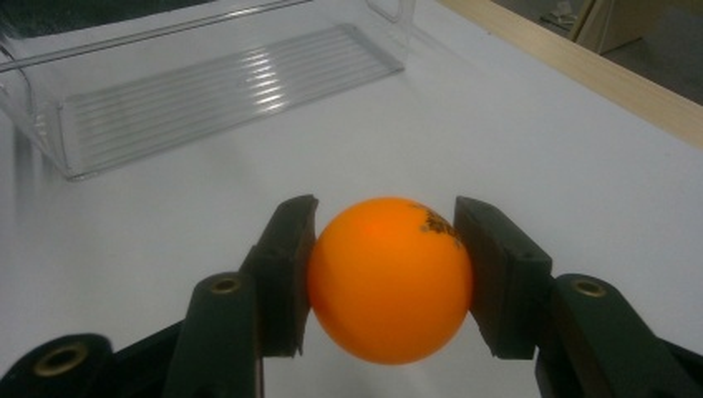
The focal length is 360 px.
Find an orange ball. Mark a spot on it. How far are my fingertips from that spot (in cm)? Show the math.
Where the fingertips would meet: at (379, 219), depth ~ 11.2 cm
Orange ball: at (388, 267), depth ~ 6.4 cm
Ahead = object depth - fingertip depth = 6.4 - 11.2 = -4.8 cm
Right of the fingertips ~ -0.2 cm
Down from the fingertips ~ 0.6 cm
Distance = sqrt(ahead**2 + right**2 + down**2) = sqrt((-4.8)**2 + (-0.2)**2 + 0.6**2) = 4.8 cm
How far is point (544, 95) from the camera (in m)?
0.28
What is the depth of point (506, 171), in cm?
22.5
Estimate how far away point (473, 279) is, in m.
0.08
